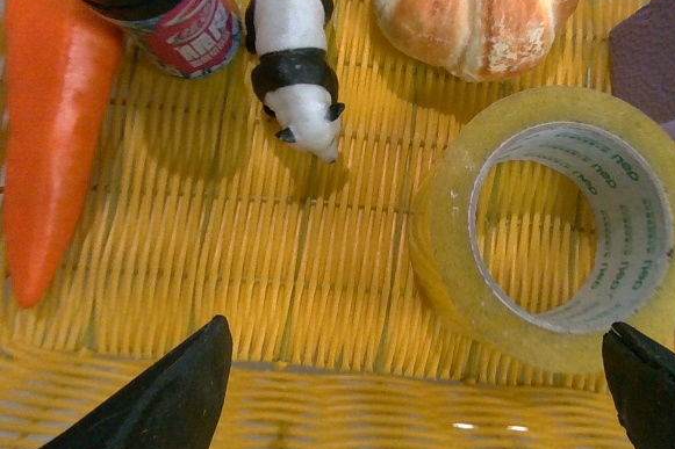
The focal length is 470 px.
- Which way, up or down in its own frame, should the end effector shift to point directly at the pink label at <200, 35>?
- up
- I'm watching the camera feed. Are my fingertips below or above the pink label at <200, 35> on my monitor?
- below
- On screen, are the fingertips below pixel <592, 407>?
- no
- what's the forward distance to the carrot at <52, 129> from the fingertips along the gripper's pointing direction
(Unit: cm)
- ~10.1 centimeters
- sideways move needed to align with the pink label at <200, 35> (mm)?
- 76 millimeters left
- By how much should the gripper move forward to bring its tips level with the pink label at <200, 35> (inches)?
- ~4.7 inches
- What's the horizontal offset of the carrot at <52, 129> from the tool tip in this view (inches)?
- 5.3 inches left
